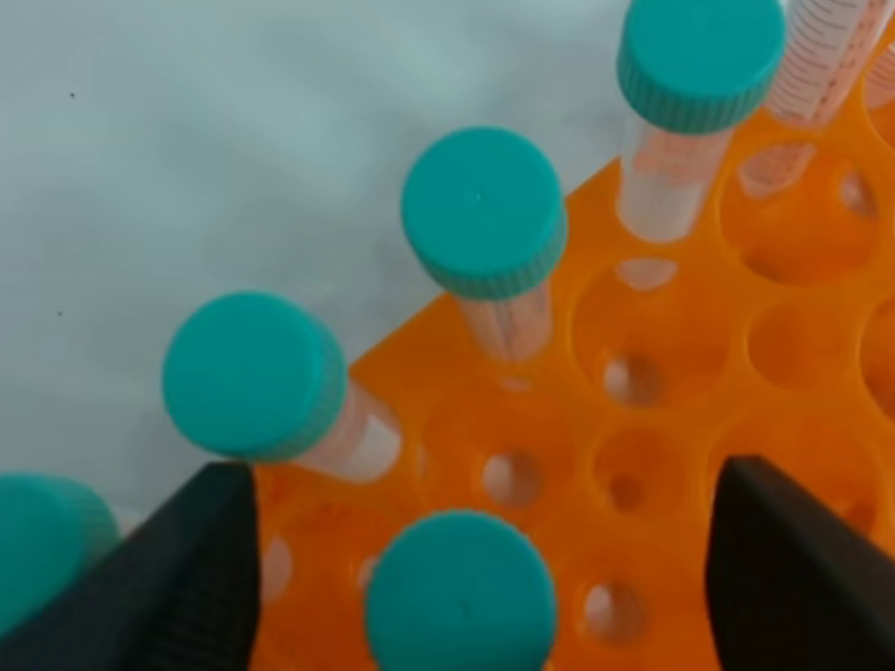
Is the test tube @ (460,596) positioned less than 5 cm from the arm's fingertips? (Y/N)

Y

